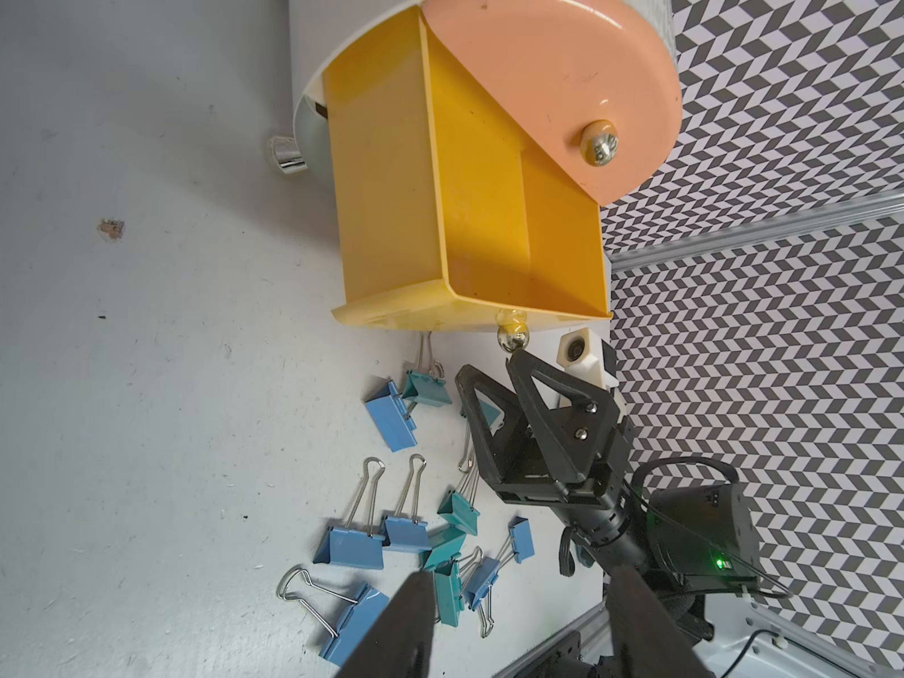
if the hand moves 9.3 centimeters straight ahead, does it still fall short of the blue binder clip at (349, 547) yep
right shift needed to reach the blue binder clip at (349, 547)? nope
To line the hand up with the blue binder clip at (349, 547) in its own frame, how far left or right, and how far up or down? left: 11.9 centimeters / down: 16.4 centimeters
